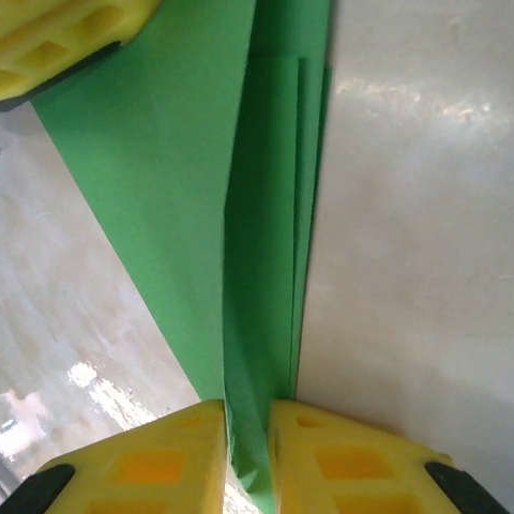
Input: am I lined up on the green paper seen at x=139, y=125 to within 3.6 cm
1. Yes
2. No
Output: 2
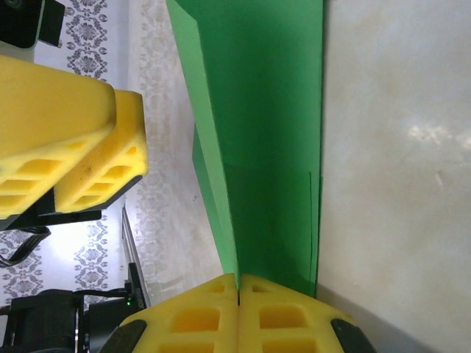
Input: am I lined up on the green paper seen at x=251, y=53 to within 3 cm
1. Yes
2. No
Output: 2
